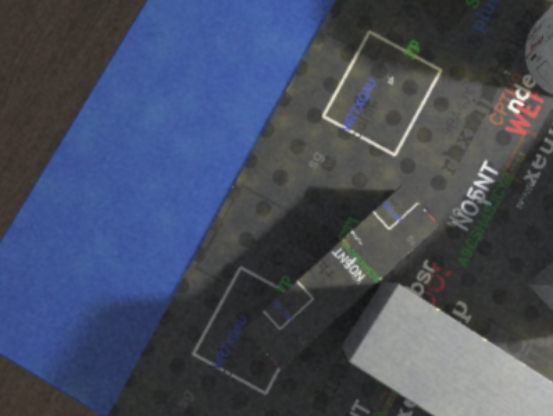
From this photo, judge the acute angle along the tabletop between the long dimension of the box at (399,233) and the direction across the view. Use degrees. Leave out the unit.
42
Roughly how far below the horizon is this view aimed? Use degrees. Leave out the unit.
85
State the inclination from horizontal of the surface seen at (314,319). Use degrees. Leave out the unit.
0
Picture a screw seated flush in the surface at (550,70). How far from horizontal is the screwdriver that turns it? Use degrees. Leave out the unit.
0
